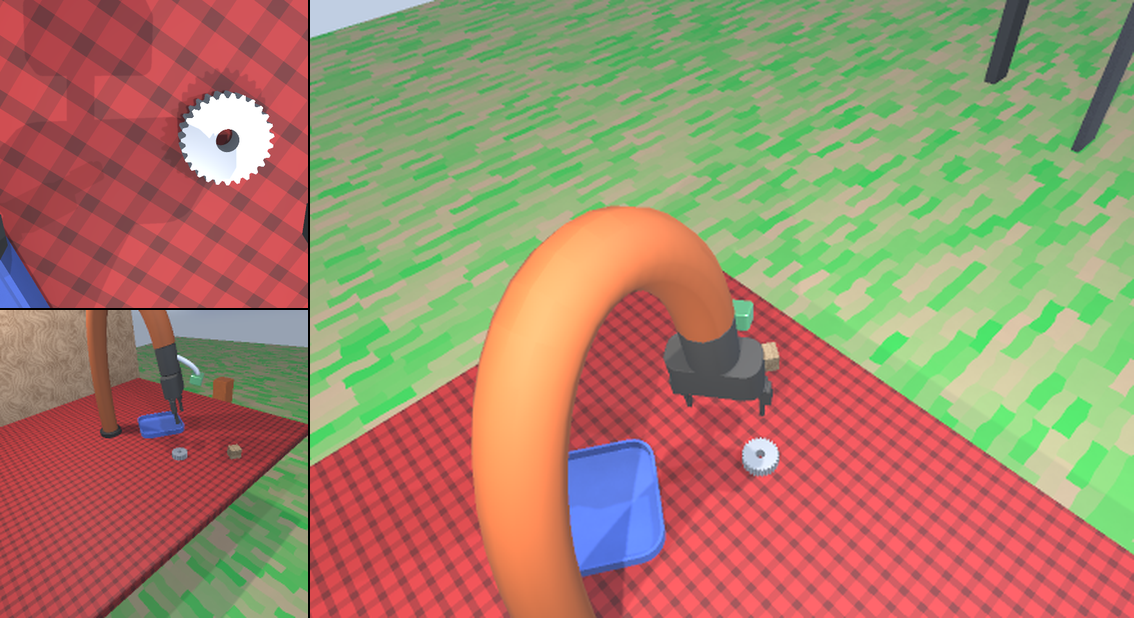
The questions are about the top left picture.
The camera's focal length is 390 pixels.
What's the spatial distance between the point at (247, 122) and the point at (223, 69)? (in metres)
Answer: 0.036 metres.
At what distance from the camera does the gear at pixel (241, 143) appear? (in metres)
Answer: 0.225 metres.
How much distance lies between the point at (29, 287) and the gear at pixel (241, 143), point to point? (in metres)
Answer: 0.162 metres.
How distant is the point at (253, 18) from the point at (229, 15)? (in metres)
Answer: 0.014 metres.
